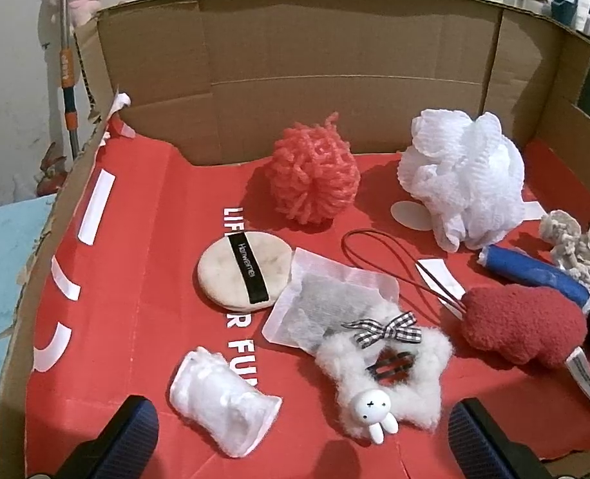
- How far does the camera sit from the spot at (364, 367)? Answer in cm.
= 15.6
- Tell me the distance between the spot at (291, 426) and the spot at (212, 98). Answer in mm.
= 213
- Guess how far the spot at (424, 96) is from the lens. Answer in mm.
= 277
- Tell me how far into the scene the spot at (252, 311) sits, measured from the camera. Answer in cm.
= 19.8
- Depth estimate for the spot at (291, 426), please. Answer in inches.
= 6.1
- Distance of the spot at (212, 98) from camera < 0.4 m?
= yep
